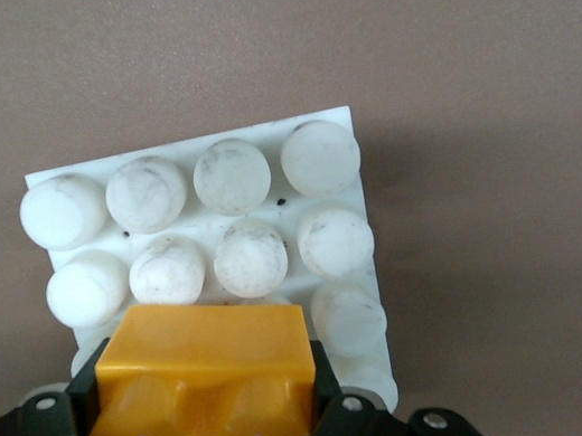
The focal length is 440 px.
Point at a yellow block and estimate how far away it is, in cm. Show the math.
Location: (204, 376)
Opposite edges: (97, 381), (313, 381)
Size in the image = 313 - 97 = 216 px
True size ≈ 6.2 cm
Depth = focal length × true size / size in the image = 440 × 6.2 / 216 = 12.6 cm
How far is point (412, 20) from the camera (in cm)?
16.2
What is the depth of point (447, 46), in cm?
16.3
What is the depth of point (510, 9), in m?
0.160
